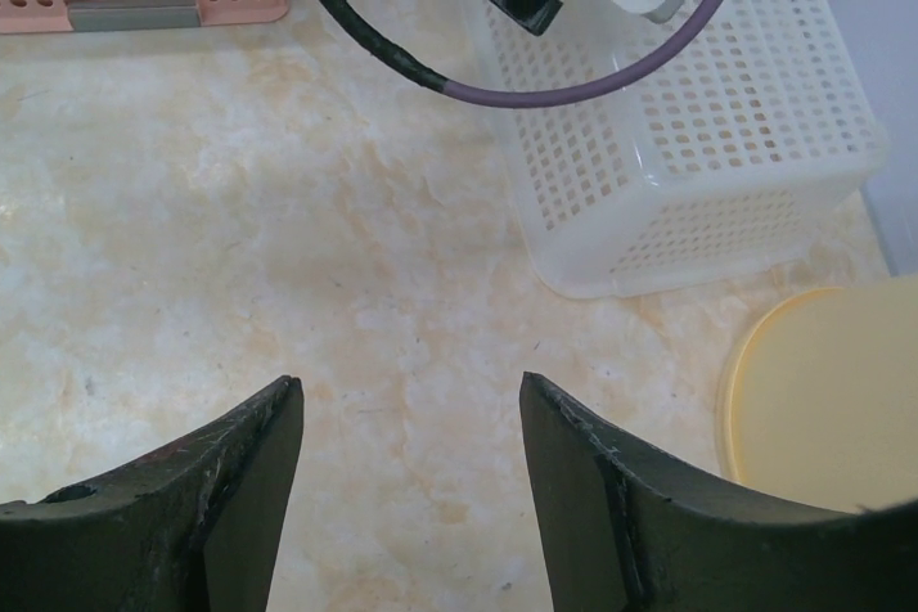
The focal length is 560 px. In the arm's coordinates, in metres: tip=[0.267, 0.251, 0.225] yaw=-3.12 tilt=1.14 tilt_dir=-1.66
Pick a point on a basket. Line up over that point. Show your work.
Basket: at (680, 176)
Spot straight below the gripper: (333, 429)
Error right in the image ≈ 0.182 m
Error up in the image ≈ 0.141 m
Image right, in the arm's axes = (cos(yaw), sin(yaw)) = (cos(-3.12), sin(-3.12)) = (-1.000, -0.022)
Image up, in the arm's axes = (-sin(yaw), cos(yaw)) = (0.022, -1.000)
Move = error right × image right + error up × image up = 0.182 × (-1.000, -0.022) + 0.141 × (0.022, -1.000) = (-0.179, -0.145) m
New position = tip + move = (0.267, 0.251) + (-0.179, -0.145) = (0.088, 0.106) m
Length of the move = √((-0.179)² + (-0.145)²) = 0.230 m
Lined up before moving (within 0.02 m)? 0.230 ≥ 0.02, so no
